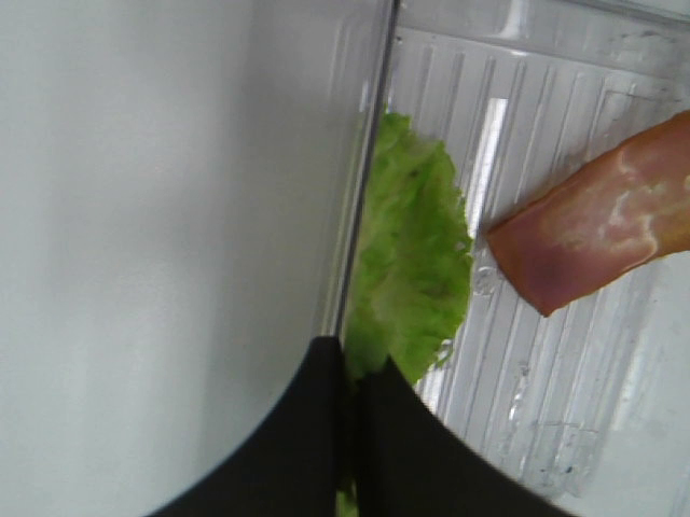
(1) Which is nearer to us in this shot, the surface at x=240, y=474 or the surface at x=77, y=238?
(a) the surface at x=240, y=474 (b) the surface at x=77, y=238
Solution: (a) the surface at x=240, y=474
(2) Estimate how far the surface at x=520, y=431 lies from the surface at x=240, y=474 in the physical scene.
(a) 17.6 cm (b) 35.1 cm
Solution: (a) 17.6 cm
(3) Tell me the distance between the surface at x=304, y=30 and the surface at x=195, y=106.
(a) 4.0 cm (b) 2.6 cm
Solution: (a) 4.0 cm
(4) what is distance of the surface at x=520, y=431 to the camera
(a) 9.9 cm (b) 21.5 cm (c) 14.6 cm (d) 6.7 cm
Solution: (b) 21.5 cm
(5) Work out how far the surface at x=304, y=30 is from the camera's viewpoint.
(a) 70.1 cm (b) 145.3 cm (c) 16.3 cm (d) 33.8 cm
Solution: (c) 16.3 cm
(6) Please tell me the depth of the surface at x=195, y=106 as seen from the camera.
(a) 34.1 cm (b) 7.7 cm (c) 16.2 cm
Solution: (c) 16.2 cm
